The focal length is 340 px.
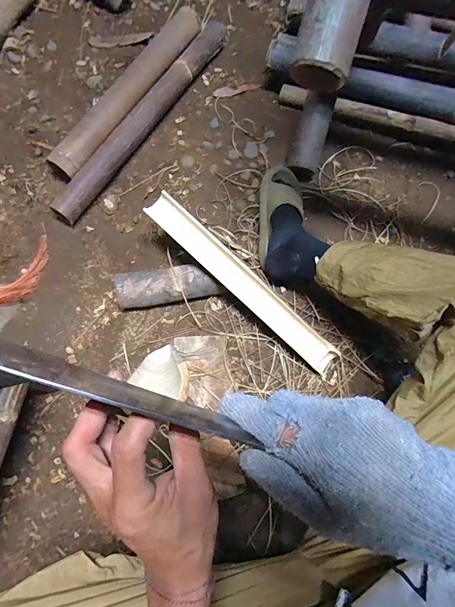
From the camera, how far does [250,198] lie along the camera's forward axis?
83.4 cm

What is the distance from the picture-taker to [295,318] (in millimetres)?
688

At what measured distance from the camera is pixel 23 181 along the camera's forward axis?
2.790 feet

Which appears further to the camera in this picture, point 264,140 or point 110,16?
point 110,16

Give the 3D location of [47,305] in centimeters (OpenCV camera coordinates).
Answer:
(-39.7, 0.5, 75.4)

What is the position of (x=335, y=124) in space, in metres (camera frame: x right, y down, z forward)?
(0.300, -0.496, 0.946)

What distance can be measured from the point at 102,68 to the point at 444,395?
3.583 ft

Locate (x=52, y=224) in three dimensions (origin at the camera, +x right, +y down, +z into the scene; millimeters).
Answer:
(-418, -188, 816)

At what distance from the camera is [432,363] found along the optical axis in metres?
0.43

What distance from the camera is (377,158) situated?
87.8 centimetres

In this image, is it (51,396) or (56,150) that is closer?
(51,396)

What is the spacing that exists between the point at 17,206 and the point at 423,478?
37.43 inches

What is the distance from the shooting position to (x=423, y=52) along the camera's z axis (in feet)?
2.45

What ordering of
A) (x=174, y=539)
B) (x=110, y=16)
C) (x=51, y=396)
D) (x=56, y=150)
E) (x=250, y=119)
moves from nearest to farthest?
1. (x=174, y=539)
2. (x=51, y=396)
3. (x=56, y=150)
4. (x=250, y=119)
5. (x=110, y=16)

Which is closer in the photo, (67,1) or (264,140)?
(264,140)

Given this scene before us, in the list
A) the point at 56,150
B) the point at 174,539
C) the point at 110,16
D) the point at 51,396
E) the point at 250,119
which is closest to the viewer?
the point at 174,539

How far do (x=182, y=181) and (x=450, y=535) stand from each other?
81.4 cm

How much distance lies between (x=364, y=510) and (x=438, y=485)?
4.9 cm

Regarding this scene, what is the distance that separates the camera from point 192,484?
0.755 ft

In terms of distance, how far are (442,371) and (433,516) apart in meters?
0.26

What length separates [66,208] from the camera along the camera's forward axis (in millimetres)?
776

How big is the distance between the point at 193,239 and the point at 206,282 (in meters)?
0.09

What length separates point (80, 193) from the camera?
2.579 ft
